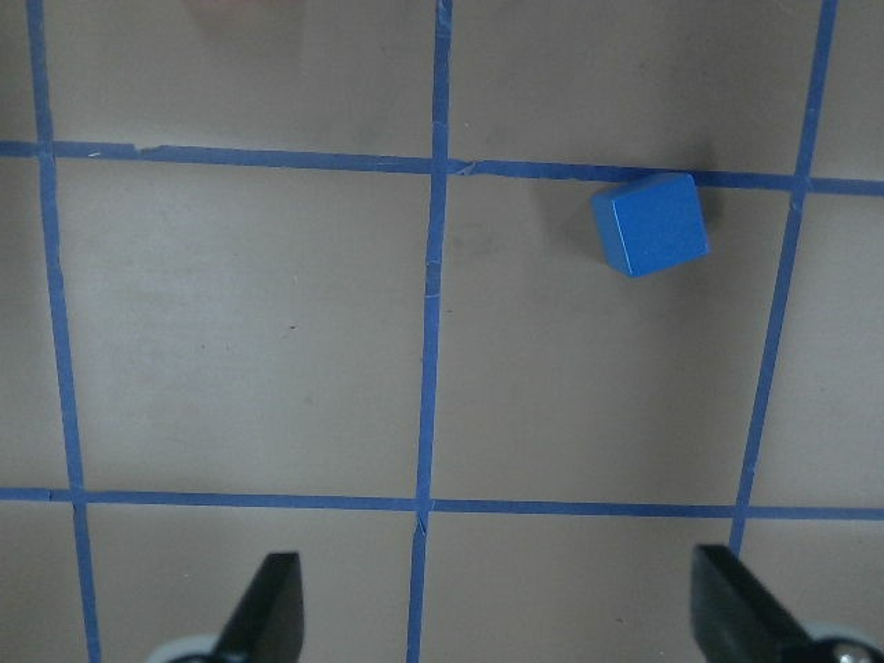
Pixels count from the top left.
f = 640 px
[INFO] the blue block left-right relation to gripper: Right.
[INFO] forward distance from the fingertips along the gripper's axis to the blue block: 223 mm.
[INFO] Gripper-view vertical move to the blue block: Up.
